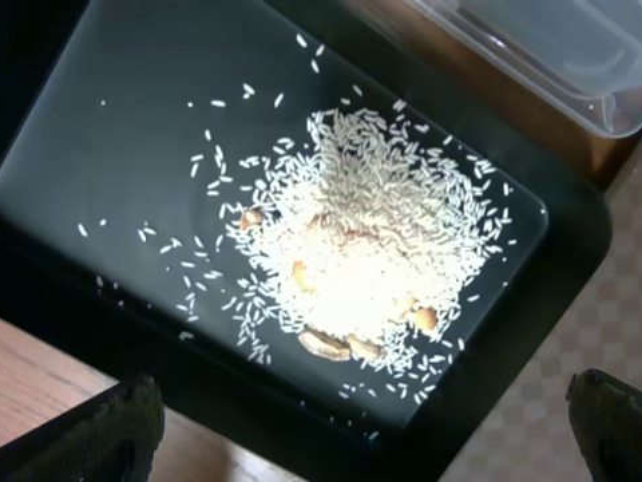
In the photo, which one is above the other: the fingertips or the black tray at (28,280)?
the black tray at (28,280)
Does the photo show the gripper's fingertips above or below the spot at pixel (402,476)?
above
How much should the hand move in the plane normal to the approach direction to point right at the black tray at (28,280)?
left by 16.0 cm, then down by 3.5 cm
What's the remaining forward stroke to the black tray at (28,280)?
about 10.6 cm
